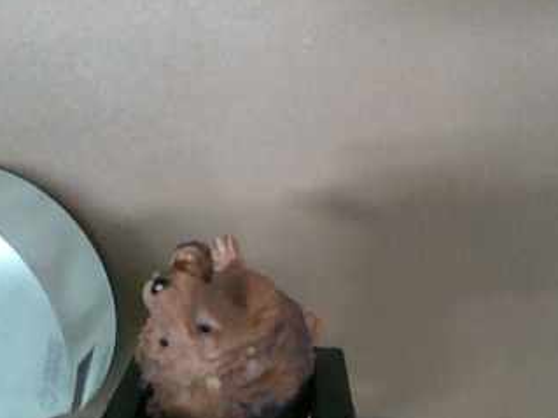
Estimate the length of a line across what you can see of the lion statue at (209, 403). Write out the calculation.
Actual span ~ 2.8 cm
Edge pixels: (147, 403), (299, 403)
Span in pixels = 299 - 147 = 152 px
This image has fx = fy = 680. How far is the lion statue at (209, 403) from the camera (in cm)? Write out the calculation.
Depth = focal length * actual span / span in pixels = 680 * 2.8 / 152 = 12.5 cm
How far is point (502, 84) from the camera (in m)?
0.211
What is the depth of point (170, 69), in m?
0.230
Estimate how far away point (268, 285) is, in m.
0.132
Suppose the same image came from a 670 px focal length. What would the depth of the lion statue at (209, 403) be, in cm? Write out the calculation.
Depth = focal length * actual span / span in pixels = 670 * 2.8 / 152 = 12.3 cm
